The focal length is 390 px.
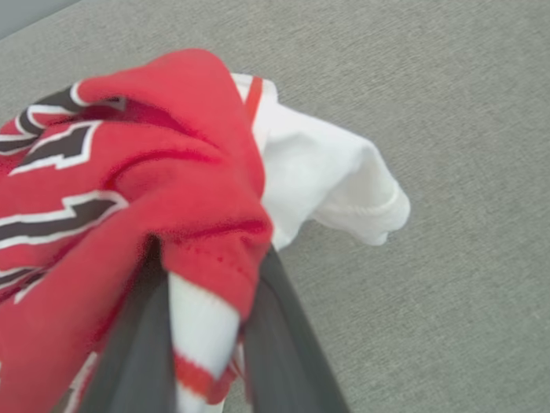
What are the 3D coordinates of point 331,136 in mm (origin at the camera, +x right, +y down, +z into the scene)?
(15, -19, 106)

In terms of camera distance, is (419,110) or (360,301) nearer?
(360,301)

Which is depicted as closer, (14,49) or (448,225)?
(448,225)

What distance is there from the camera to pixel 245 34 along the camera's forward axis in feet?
0.854

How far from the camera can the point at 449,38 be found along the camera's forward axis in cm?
26.6

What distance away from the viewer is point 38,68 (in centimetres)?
25.3

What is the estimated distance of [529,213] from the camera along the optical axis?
0.808 ft

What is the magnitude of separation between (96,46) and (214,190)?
9.87 inches

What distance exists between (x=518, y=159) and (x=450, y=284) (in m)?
0.085

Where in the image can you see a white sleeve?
[331,176]

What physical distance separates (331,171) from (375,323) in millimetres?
146

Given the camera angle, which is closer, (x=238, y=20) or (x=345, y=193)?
(x=345, y=193)

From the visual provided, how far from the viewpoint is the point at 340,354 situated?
0.225m

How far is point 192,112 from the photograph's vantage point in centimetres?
7.7

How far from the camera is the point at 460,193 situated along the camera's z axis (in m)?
0.245

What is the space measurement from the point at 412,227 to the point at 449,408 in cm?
9.5

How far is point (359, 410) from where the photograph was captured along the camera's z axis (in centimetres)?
22.2

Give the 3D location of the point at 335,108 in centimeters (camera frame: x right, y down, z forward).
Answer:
(3.7, -6.2, 25.0)
